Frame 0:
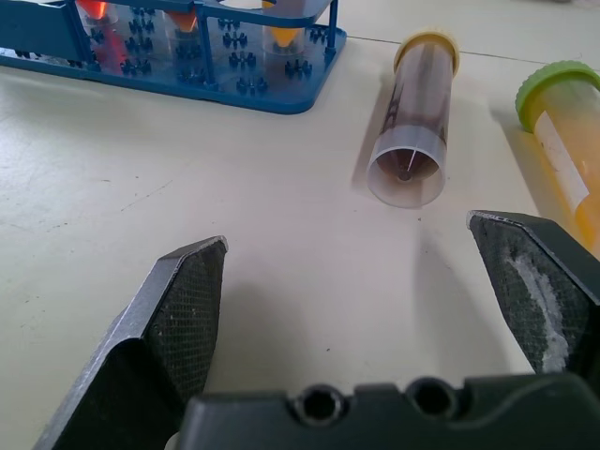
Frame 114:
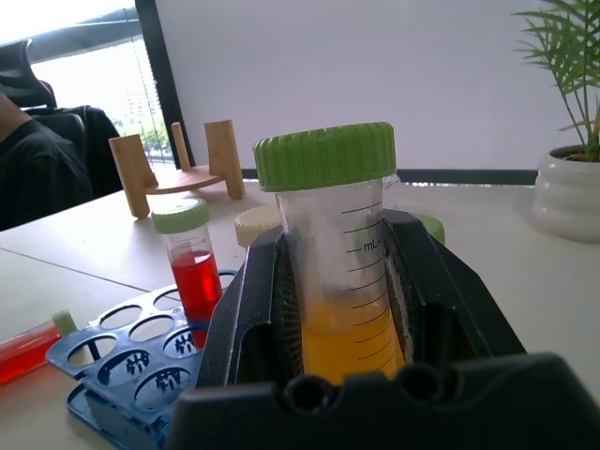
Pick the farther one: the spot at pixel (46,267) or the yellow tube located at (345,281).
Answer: the spot at pixel (46,267)
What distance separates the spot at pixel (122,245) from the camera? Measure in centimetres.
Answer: about 54.7 centimetres
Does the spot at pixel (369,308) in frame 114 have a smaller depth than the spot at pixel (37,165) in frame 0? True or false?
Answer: true
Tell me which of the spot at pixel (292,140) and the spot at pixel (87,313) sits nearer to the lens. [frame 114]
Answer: the spot at pixel (292,140)
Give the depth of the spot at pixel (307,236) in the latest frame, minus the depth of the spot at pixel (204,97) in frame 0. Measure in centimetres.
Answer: -9.6 centimetres
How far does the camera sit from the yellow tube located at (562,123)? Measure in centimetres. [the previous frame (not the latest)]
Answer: about 15.6 centimetres
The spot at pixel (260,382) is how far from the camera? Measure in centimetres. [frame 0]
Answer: about 9.2 centimetres
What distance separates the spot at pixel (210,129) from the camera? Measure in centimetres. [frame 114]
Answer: about 65.7 centimetres
